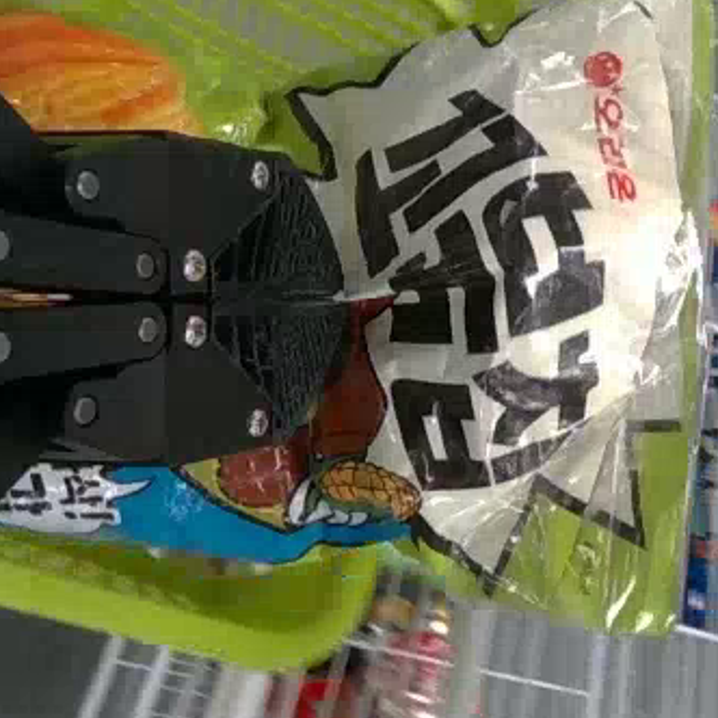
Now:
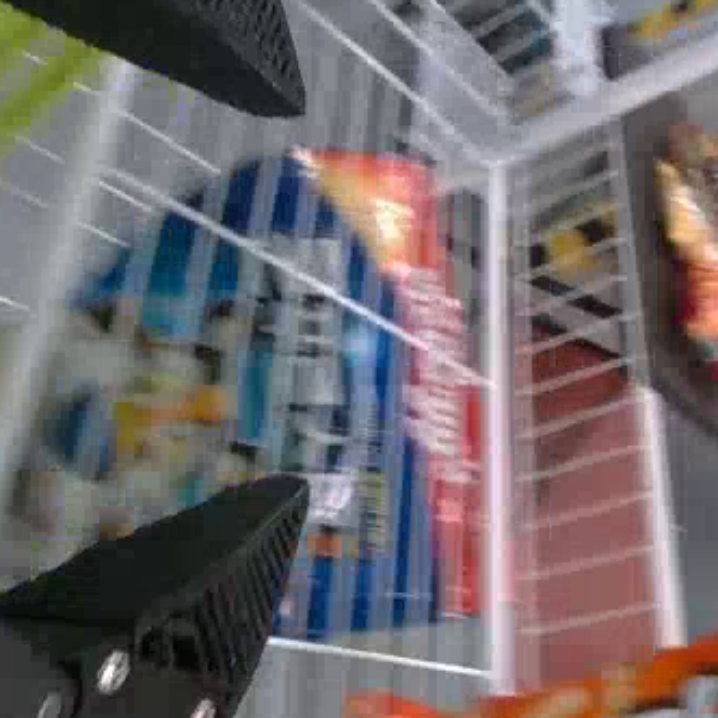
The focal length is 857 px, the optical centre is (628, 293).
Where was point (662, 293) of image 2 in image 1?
out of view
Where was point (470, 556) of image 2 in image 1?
out of view
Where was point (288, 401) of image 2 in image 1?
[700, 426]
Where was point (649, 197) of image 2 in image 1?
out of view
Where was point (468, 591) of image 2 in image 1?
out of view
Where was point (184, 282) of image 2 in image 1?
hidden
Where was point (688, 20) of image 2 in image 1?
out of view
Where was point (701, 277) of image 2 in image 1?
out of view
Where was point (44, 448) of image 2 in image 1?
hidden
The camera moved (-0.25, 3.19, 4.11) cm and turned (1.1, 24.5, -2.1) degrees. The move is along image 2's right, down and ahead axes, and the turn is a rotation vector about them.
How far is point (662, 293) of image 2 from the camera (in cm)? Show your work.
Match in image 1: out of view, so can't triangulate
Depth ≈ 128.1 cm
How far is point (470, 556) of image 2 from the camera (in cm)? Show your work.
Match in image 1: out of view, so can't triangulate
Depth ≈ 45.0 cm
